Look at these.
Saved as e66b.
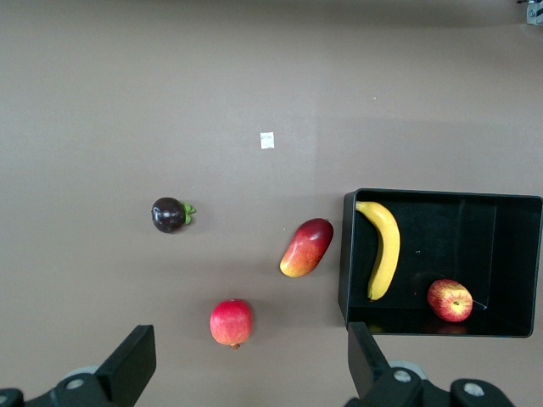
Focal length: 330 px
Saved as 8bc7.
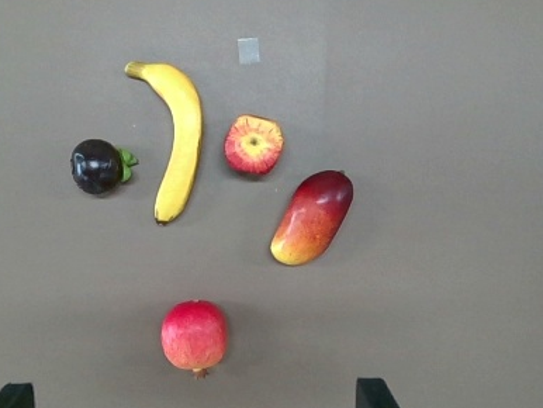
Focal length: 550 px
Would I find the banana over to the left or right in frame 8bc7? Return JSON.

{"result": "left"}

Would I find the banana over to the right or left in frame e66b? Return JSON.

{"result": "right"}

